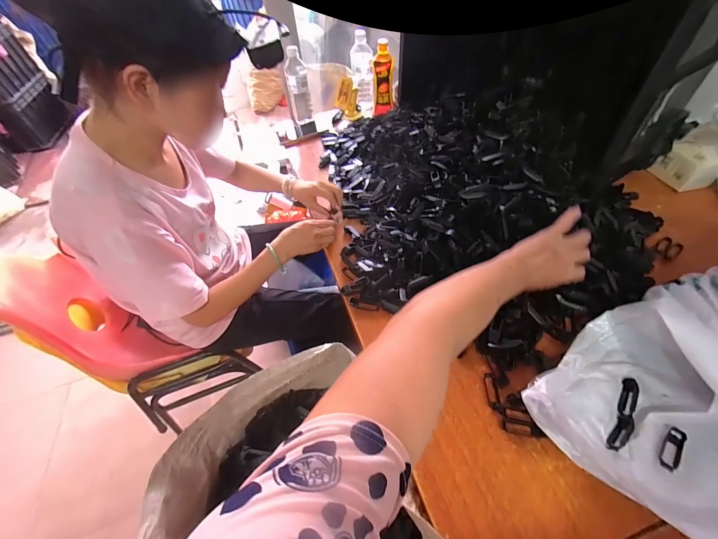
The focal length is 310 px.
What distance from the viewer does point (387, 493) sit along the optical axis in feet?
0.599

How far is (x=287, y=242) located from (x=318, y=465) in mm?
511

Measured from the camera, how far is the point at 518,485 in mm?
401

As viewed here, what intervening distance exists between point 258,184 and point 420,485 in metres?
0.728

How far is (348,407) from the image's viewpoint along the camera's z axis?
202mm

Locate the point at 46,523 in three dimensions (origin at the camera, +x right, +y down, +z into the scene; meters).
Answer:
(-0.927, 0.754, 0.934)

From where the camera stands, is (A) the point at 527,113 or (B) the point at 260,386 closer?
(B) the point at 260,386

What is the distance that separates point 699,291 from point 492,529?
44.0cm

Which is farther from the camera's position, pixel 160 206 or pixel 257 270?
pixel 257 270

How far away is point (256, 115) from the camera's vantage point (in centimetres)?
254.4

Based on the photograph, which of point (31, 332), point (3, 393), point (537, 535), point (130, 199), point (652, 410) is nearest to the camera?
point (537, 535)

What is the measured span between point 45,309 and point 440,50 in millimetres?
1066

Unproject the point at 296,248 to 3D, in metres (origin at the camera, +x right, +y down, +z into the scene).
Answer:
(-0.128, -0.044, 0.645)

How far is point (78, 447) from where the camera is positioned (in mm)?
1053

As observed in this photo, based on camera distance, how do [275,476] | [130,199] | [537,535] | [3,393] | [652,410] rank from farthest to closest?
[3,393]
[130,199]
[652,410]
[537,535]
[275,476]

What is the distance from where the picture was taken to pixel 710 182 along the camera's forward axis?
703 mm

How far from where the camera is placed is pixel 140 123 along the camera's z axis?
0.482 meters

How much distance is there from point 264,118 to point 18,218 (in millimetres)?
1724

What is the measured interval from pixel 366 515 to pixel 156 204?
552 millimetres

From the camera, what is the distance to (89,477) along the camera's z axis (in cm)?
101.9

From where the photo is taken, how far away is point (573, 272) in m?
0.453

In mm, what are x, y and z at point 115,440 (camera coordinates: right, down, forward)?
(-839, 588, 1086)
